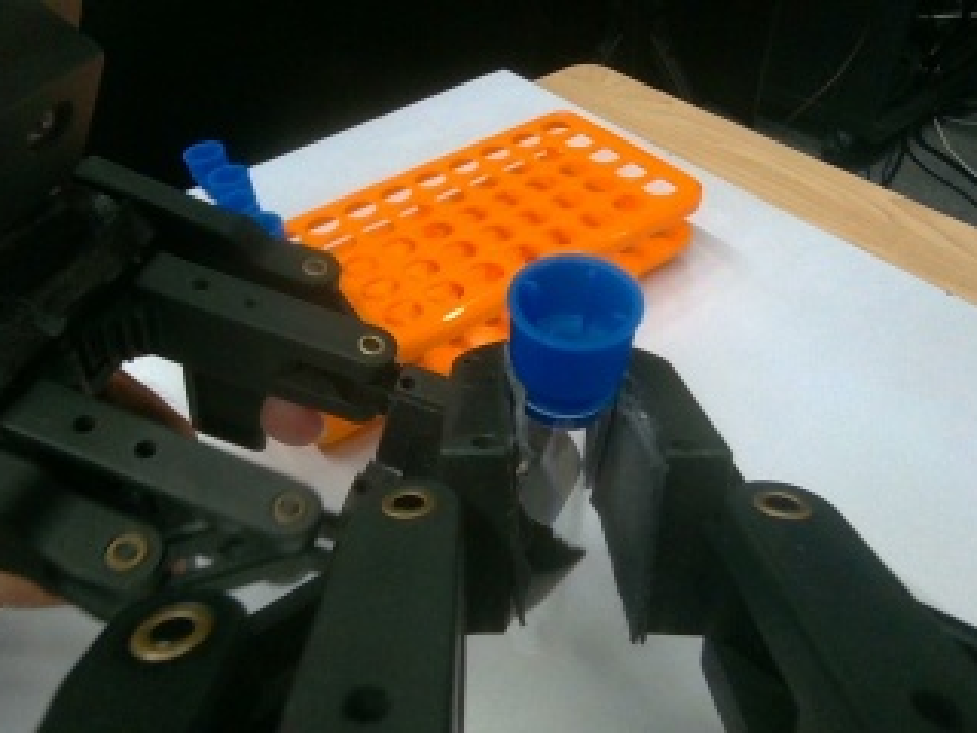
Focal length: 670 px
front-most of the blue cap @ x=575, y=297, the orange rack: blue cap
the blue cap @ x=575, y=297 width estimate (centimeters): 1.2
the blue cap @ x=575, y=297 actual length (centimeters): 1.9
